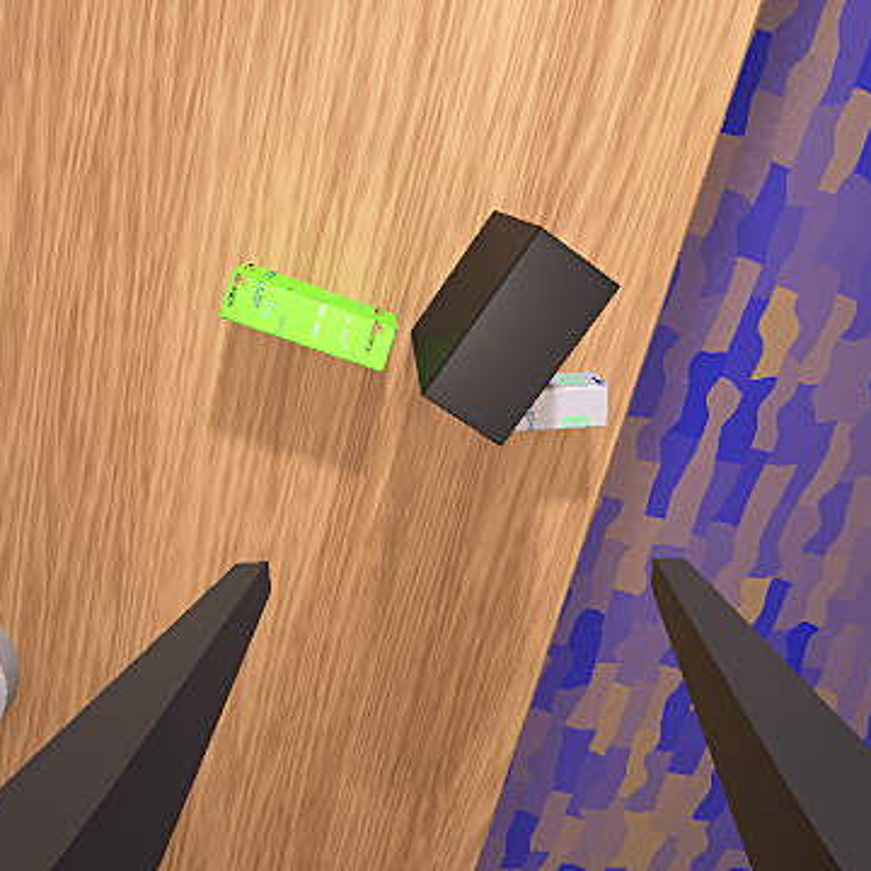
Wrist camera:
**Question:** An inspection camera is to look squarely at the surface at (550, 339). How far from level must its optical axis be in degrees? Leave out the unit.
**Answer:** 90

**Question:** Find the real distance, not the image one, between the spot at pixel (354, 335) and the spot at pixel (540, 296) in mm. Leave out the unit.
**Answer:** 111

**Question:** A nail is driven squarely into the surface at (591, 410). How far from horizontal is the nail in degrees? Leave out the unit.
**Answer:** 90

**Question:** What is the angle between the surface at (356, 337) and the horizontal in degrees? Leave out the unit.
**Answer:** 0

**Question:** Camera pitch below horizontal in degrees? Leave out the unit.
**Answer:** 72

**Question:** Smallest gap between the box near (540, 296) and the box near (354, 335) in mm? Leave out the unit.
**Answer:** 9

